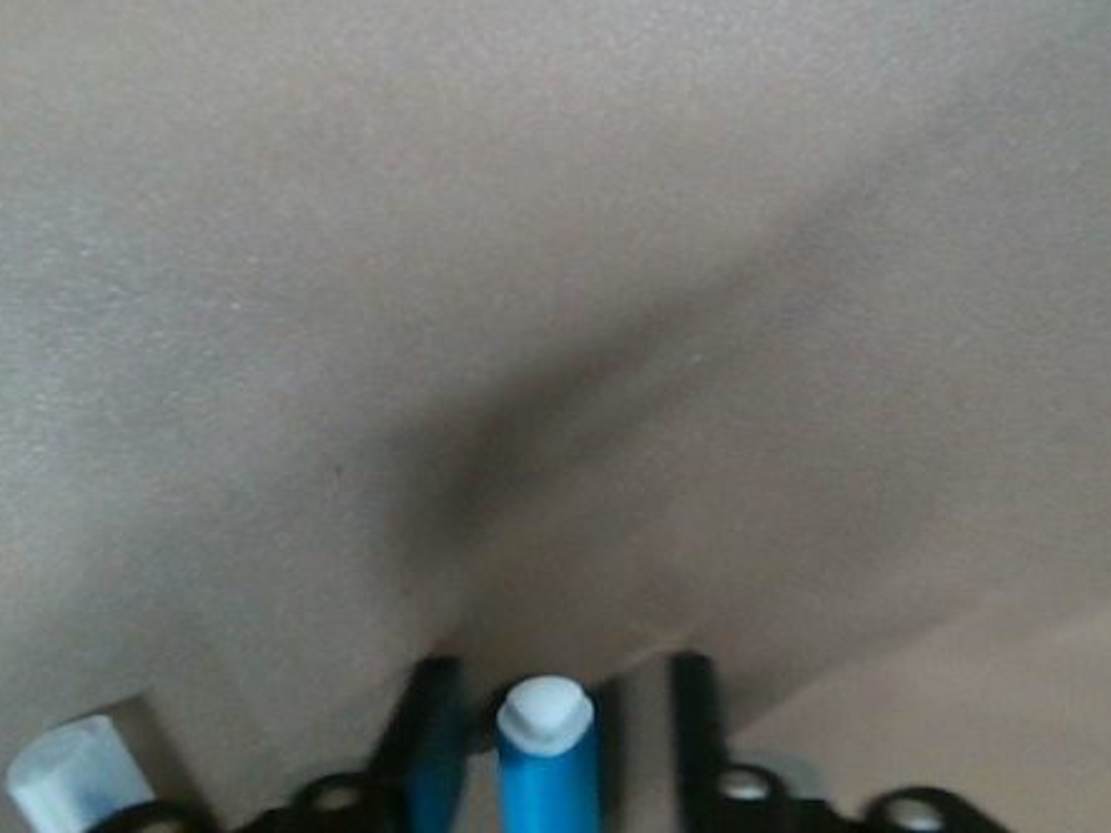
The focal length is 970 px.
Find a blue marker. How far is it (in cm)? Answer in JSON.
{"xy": [550, 829], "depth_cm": 15.1}
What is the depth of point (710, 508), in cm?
15.2
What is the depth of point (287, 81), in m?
0.131
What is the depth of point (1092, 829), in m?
0.175
